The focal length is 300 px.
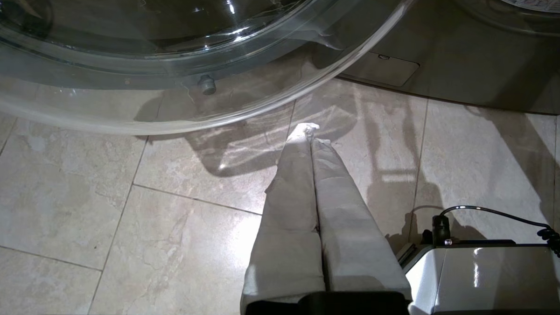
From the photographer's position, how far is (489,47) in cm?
55.3

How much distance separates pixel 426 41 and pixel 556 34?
7.62 inches

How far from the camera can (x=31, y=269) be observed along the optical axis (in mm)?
683

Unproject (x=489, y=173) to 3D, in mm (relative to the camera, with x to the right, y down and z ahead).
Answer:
(514, 39, 741)

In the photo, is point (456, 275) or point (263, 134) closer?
point (456, 275)

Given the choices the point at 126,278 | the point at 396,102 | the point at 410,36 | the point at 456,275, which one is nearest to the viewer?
the point at 456,275

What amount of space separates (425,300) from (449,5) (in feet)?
1.487

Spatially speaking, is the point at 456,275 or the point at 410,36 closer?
the point at 456,275

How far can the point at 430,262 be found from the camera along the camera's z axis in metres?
0.448

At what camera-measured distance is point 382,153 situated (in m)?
0.748

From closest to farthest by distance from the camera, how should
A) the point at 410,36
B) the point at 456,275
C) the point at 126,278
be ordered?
the point at 456,275, the point at 410,36, the point at 126,278

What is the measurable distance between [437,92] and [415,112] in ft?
0.224

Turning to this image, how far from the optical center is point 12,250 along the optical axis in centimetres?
69.2

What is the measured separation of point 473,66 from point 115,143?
823mm

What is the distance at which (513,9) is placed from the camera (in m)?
0.486

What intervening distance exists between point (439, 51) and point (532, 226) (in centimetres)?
48.4

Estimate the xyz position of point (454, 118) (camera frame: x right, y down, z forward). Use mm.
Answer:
(446, -100, 774)

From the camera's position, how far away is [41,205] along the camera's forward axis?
71.4 centimetres

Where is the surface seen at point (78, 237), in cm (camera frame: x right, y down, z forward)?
(-46.4, 18.5, 69.7)

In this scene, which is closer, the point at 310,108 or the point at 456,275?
the point at 456,275

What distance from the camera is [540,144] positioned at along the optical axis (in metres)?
0.760

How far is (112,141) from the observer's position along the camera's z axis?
2.452 feet

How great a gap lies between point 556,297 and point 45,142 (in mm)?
1058
